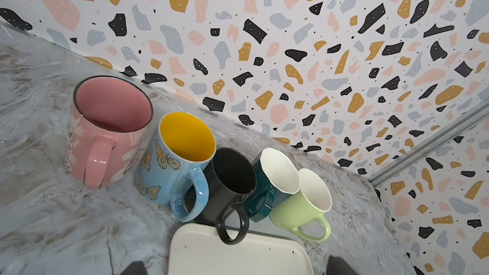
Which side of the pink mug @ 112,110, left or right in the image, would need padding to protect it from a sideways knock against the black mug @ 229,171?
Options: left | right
right
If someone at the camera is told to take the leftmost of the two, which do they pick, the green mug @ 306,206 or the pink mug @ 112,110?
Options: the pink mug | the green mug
the pink mug
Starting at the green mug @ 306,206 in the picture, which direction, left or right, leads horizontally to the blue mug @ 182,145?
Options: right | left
left
